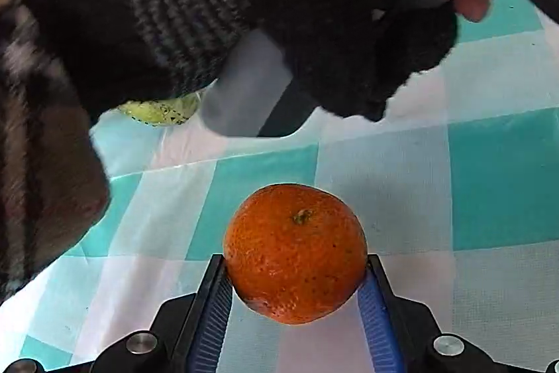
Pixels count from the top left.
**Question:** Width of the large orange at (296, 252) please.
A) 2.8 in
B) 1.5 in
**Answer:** B

